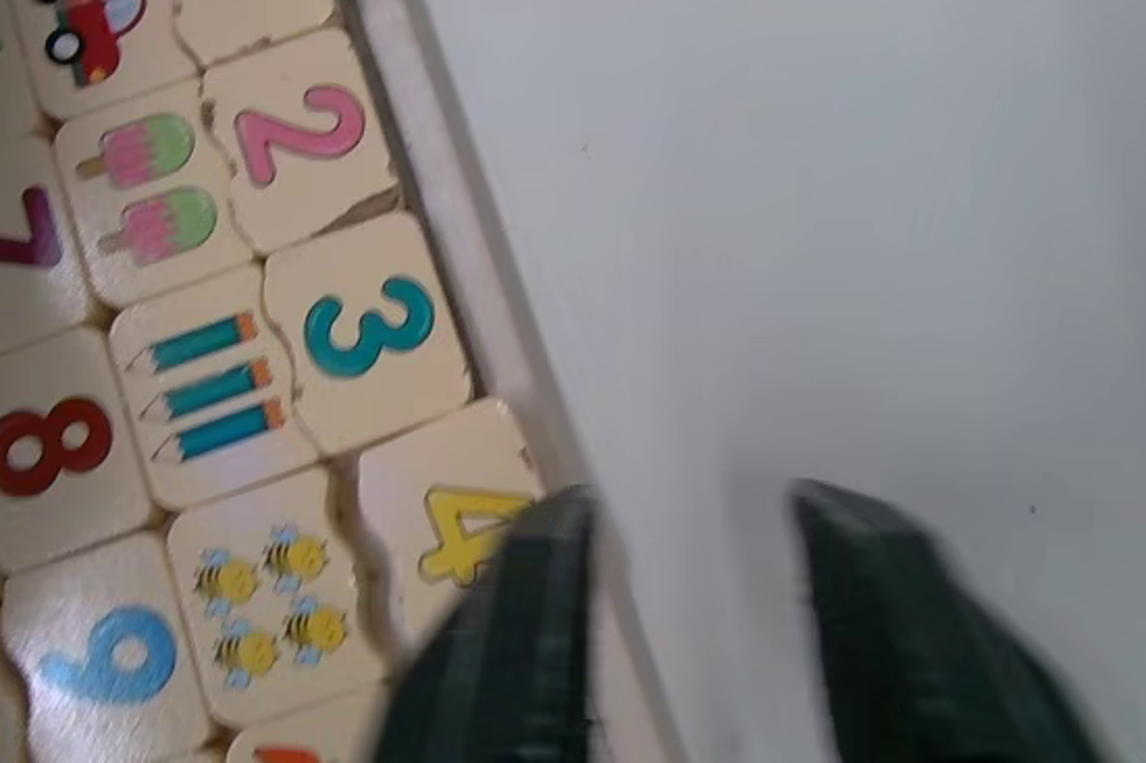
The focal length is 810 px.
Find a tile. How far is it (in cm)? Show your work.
Pixel: (352, 298)
Edge pixels: (297, 356), (449, 305)
Apparent size = √((449 - 297)² + (356 - 305)²) = 160 px
True size ≈ 2.8 cm
Distance from the camera = focal length · true size / apparent size = 810 · 2.8 / 160 = 14.2 cm
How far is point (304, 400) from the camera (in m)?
0.136
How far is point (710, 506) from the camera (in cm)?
13.8
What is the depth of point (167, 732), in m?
0.129
